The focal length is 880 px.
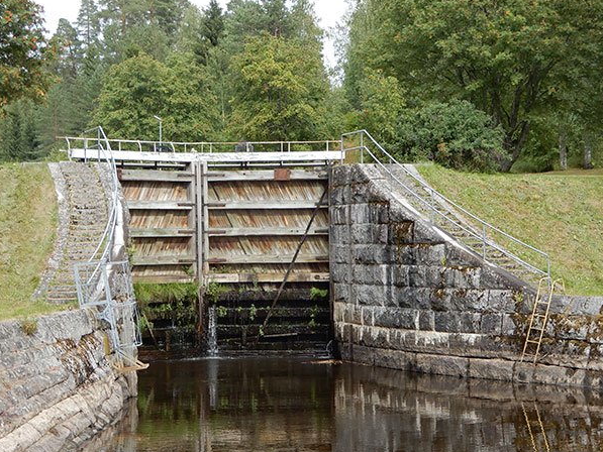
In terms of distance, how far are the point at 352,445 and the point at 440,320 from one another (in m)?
7.89

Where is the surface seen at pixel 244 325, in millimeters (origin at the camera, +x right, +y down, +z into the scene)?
(-1882, 3309, 29208)

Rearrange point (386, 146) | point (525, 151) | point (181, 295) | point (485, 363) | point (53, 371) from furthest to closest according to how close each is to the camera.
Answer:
1. point (525, 151)
2. point (386, 146)
3. point (181, 295)
4. point (485, 363)
5. point (53, 371)

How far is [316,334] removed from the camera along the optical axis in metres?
29.3

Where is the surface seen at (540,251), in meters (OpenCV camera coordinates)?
(6.31, 0.68, 23.47)

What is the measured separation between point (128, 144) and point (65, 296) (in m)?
30.0

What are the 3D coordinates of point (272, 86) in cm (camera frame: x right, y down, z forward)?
(-143, -682, 4294)

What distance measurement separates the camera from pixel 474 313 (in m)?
22.5

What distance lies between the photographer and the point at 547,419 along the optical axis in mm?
17605

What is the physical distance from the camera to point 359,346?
2647 cm

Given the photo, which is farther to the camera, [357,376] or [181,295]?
[181,295]

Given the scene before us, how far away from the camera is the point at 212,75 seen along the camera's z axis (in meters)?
61.6

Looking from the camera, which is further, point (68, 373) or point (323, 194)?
point (323, 194)

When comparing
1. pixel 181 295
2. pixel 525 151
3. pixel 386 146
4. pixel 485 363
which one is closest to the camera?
pixel 485 363

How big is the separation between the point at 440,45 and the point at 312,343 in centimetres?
1295

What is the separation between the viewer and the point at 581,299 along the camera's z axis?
20.6m

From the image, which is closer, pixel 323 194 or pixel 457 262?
pixel 457 262

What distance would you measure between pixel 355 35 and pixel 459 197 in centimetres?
3017

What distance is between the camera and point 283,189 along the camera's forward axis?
96.9ft

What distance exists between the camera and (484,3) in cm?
3462

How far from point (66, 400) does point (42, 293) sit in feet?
19.4

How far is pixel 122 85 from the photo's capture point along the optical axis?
2051 inches

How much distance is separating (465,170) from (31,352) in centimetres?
2072
